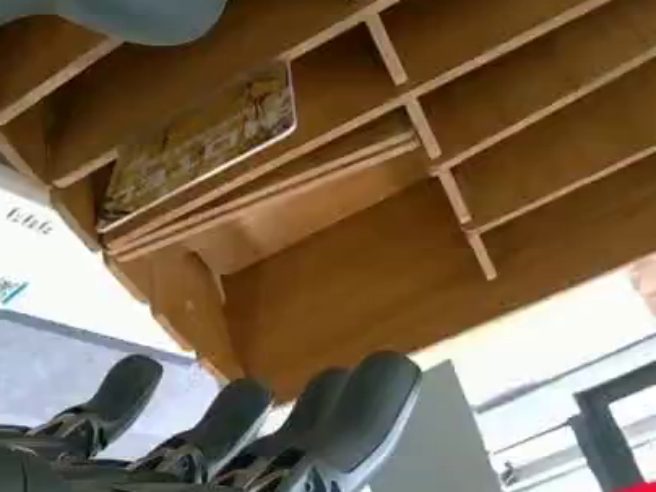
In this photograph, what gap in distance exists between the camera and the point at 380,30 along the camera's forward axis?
18.4 centimetres

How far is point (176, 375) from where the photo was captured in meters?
2.185

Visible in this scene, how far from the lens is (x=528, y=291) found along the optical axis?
23.4 cm

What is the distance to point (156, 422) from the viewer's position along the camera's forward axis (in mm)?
2456

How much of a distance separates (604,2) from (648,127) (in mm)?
38

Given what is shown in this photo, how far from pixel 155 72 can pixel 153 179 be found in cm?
4.3

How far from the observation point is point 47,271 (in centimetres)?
32.8

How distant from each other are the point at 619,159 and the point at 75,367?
1.962 m

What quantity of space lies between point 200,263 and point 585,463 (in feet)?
11.799

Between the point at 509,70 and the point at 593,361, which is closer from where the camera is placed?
the point at 509,70

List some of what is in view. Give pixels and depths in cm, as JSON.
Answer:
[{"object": "gold-brown patterned card", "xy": [198, 143], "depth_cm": 17.2}]

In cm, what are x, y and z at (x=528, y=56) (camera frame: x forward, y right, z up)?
(20.8, 5.5, 5.2)

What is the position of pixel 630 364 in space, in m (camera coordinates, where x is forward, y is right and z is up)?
(3.292, 1.343, -0.541)

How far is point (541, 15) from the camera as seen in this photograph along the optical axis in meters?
0.189

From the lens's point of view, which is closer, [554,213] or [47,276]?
[554,213]

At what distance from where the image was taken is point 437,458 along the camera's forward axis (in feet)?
3.696

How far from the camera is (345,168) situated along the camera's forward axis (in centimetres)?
20.5

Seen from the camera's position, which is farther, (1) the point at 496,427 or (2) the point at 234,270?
(1) the point at 496,427
